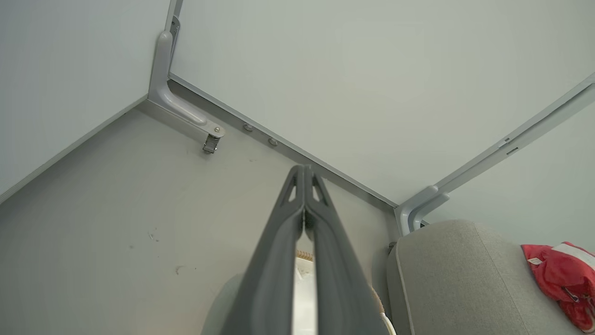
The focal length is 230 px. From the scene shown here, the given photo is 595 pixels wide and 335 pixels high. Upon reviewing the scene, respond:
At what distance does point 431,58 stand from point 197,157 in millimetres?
625

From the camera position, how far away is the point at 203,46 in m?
0.600

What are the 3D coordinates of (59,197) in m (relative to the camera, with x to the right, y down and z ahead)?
(-0.416, 0.034, 0.374)

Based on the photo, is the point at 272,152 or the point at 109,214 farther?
the point at 272,152

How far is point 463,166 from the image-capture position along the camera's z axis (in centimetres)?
73.2

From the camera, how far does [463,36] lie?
1.638 ft

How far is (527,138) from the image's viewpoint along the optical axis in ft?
2.088

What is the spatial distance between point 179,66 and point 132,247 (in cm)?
51.5

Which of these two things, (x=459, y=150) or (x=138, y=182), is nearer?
(x=138, y=182)

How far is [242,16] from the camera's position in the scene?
21.19 inches

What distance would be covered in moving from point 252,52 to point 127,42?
11.26 inches

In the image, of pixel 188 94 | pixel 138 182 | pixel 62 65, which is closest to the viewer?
pixel 62 65

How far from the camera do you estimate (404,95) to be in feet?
2.022

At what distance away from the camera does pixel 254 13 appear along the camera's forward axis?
20.90 inches

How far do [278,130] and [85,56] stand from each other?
50.5 centimetres

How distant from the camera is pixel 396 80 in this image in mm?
592

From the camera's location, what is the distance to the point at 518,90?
556 millimetres

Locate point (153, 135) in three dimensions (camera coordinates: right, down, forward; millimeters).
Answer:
(-349, -102, 541)

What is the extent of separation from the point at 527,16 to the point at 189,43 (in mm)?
795

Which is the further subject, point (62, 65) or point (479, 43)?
point (479, 43)

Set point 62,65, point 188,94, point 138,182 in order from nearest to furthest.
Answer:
point 62,65 → point 138,182 → point 188,94

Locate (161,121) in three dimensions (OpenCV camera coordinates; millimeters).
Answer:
(-352, -145, 579)

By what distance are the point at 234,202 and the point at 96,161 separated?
0.288 metres
